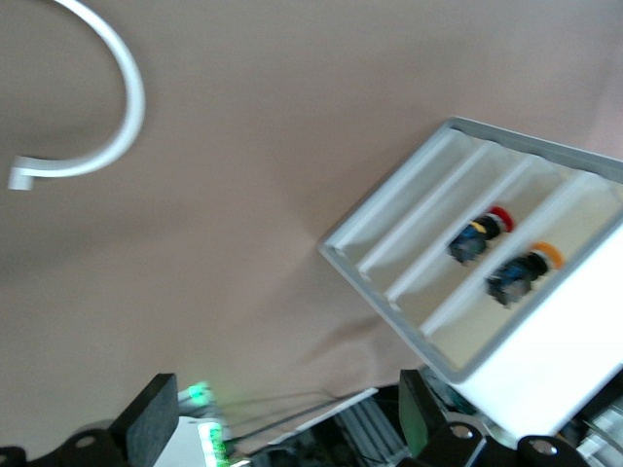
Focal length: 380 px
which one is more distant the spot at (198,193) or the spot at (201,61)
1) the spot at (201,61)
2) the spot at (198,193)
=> 2)
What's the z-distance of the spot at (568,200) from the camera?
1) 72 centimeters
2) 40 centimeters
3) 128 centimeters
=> 2)
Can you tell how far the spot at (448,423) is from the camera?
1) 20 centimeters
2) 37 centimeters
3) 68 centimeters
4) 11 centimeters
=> 4)
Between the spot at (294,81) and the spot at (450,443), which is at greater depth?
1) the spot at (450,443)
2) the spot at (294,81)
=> 2)
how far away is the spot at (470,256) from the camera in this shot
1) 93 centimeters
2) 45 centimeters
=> 2)
